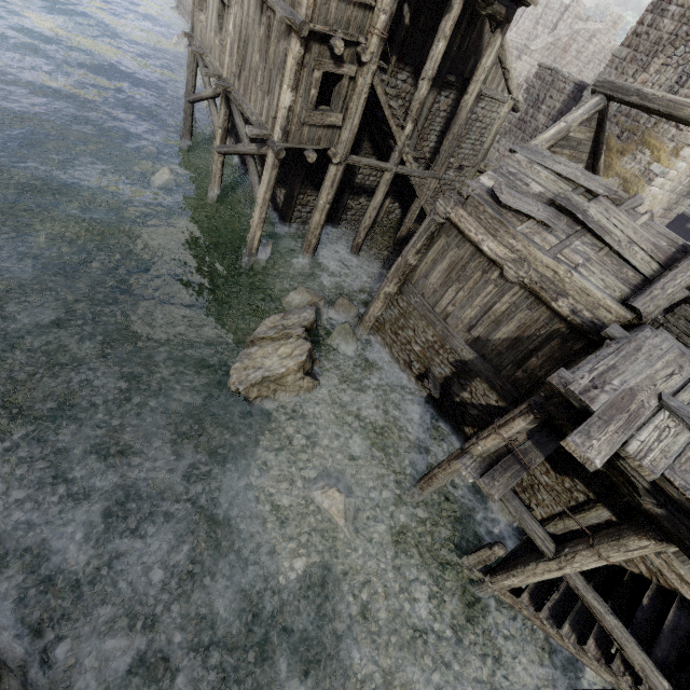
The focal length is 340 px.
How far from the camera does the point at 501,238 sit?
7.93 metres

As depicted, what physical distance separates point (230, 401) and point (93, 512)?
3.59 metres

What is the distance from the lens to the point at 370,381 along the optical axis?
1102cm

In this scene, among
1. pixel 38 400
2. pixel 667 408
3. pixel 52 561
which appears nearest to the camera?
pixel 667 408

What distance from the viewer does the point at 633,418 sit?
4965mm

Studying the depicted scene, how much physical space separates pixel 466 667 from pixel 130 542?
705 cm

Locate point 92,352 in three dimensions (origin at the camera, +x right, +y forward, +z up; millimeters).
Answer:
(-6607, 9016, -183)

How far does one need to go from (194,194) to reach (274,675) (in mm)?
16544

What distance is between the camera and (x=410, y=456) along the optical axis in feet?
31.7

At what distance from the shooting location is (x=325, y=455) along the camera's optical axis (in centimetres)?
904

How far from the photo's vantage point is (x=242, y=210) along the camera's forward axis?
615 inches

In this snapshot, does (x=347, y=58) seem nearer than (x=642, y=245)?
No

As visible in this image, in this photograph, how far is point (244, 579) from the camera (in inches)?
268

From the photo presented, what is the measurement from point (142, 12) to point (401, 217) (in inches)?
1318

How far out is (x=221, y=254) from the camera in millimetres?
13211

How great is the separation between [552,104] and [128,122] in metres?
23.8

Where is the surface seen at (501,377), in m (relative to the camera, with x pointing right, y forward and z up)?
(3.94, 8.66, -0.83)

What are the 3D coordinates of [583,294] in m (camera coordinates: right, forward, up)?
(4.79, 6.93, 1.01)

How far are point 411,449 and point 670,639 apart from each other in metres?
5.82

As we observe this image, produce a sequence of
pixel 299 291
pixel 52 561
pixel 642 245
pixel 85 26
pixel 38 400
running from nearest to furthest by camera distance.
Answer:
pixel 52 561, pixel 642 245, pixel 38 400, pixel 299 291, pixel 85 26

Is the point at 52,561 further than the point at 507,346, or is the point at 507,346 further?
the point at 507,346

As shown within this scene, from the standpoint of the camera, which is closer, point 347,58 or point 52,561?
point 52,561

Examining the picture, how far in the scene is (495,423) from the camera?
6.64 metres
